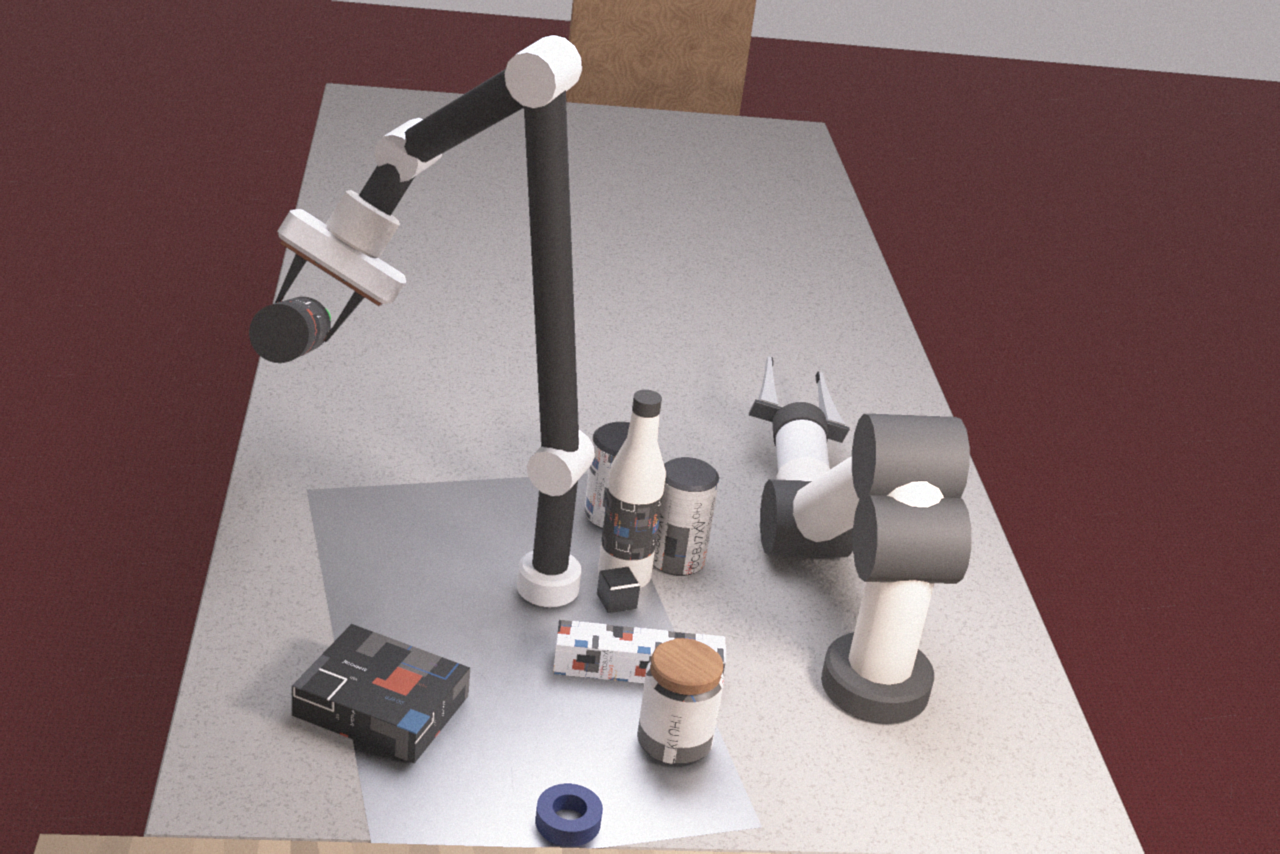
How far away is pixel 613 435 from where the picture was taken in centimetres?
190.5

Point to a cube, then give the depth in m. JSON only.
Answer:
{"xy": [618, 589], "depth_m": 1.790}

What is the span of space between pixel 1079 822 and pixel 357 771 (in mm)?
692

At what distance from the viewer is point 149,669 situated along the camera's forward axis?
2831 mm

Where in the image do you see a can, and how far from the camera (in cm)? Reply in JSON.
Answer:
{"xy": [685, 516], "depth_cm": 182.9}

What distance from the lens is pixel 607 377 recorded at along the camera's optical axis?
7.336 feet

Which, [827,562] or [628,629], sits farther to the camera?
[827,562]

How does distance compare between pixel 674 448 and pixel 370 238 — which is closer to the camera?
pixel 370 238

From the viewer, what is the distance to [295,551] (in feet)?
6.024

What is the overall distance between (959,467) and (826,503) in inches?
7.89

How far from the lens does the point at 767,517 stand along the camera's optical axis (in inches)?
75.24

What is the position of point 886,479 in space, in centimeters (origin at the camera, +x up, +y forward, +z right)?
(-5.1, 161.7, 23.9)

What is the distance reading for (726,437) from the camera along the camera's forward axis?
2140 millimetres

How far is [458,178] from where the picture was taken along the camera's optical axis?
8.966 ft

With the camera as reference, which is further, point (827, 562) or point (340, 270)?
point (827, 562)

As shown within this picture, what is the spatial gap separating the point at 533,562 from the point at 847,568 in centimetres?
37.6

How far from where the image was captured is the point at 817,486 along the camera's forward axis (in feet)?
5.925

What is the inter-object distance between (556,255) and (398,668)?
431 mm

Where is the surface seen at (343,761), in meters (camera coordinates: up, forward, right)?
(-0.314, 1.570, -0.279)
